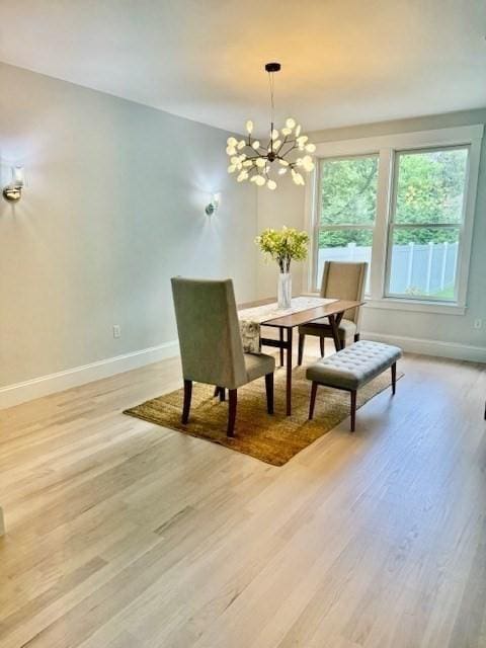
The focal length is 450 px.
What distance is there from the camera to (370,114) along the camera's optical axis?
4.69 metres

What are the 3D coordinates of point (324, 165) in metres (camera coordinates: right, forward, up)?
(1.02, 5.62, 1.99)

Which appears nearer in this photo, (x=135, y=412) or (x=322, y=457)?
(x=322, y=457)

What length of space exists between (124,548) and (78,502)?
459mm

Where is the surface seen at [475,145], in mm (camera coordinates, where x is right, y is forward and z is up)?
(2350, 4527, 1807)

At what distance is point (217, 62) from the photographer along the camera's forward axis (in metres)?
3.17

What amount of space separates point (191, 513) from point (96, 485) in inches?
23.5

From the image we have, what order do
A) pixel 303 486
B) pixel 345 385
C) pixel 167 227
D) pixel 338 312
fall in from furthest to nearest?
pixel 167 227 → pixel 338 312 → pixel 345 385 → pixel 303 486

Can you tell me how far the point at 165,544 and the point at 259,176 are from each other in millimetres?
2732

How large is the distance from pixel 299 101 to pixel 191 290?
243 cm

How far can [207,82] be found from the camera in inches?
143

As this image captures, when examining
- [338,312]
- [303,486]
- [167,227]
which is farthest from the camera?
[167,227]

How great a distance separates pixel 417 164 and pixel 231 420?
3.73 meters

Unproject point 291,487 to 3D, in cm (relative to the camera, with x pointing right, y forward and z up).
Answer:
(26, 241, -88)

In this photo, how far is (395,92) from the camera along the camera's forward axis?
154 inches

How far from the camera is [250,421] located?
3.23 m

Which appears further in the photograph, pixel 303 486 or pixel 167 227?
pixel 167 227

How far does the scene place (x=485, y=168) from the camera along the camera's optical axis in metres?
4.52

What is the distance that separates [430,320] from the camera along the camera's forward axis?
505 centimetres

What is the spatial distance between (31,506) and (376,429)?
2.19 metres

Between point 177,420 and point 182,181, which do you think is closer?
point 177,420

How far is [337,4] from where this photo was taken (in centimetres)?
236

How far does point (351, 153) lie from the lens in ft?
17.4
